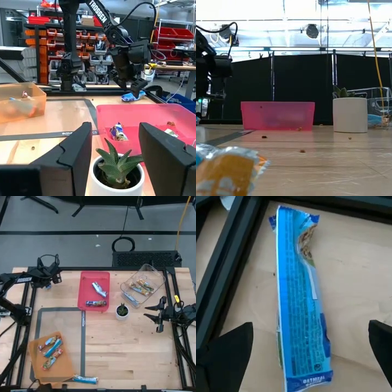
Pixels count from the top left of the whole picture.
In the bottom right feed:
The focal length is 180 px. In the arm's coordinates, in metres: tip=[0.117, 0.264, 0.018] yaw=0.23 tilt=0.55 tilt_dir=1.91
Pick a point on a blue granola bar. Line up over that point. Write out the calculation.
Blue granola bar: pixel (300, 299)
Spot straight below the gripper: (309, 326)
Gap right in the image ≈ -0.006 m
Gap up in the image ≈ 0.018 m
Image right, in the arm's axes = (cos(yaw), sin(yaw)) = (cos(0.23), sin(0.23)) = (0.974, 0.228)
Image up, in the arm's axes = (-sin(yaw), cos(yaw)) = (-0.228, 0.974)
Move = gap right × image right + gap up × image up = -0.006 × (0.974, 0.228) + 0.018 × (-0.228, 0.974) = (-0.010, 0.016) m
Goal = tip + move = (0.117, 0.264) + (-0.010, 0.016) = (0.107, 0.280) m
Length of the move = √((-0.010)² + 0.016²) = 0.019 m
Lined up to begin with (within 0.02 m)? 0.019 < 0.02, so yes
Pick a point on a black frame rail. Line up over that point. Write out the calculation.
Black frame rail: pixel (214, 277)
Spot straight below the gripper: (309, 326)
Gap right in the image ≈ -0.073 m
Gap up in the image ≈ 0.039 m
Image right, in the arm's axes = (cos(yaw), sin(yaw)) = (cos(0.23), sin(0.23)) = (0.974, 0.228)
Image up, in the arm's axes = (-sin(yaw), cos(yaw)) = (-0.228, 0.974)
Move = gap right × image right + gap up × image up = -0.073 × (0.974, 0.228) + 0.039 × (-0.228, 0.974) = (-0.080, 0.021) m
Goal = tip + move = (0.117, 0.264) + (-0.080, 0.021) = (0.037, 0.285) m
Length of the move = √((-0.080)² + 0.021²) = 0.083 m
Lined up to begin with (within 0.02 m)? 0.083 ≥ 0.02, so no
